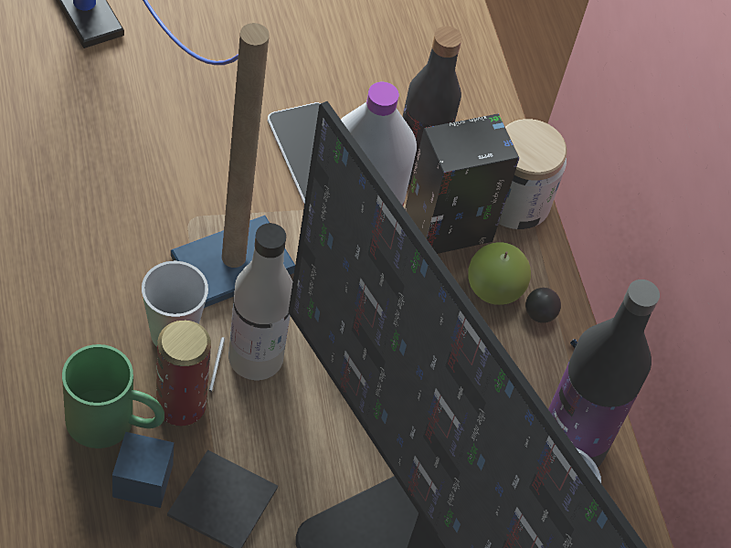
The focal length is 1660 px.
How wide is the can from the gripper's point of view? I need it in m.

0.05m

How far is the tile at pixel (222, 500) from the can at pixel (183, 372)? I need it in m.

0.15m

